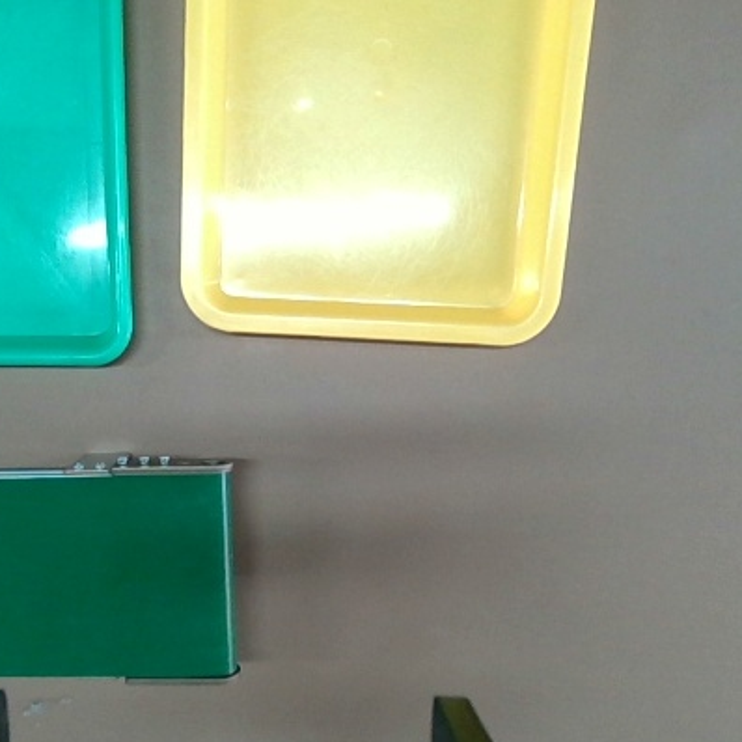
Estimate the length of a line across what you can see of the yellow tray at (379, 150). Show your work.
Real size ≈ 26.3 cm
Edges: (186, 166), (573, 173)
Size in pixels = √((573 − 186)² + (173 − 166)²) = 387 px
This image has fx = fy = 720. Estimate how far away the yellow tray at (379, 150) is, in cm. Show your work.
Depth = focal length × real size / size in pixels = 720 × 26.3 / 387 = 48.9 cm
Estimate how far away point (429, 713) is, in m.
0.594
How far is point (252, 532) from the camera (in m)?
0.569
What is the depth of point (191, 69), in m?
0.481
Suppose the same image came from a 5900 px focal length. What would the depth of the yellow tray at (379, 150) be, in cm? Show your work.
Depth = focal length × real size / size in pixels = 5900 × 26.3 / 387 = 401.0 cm
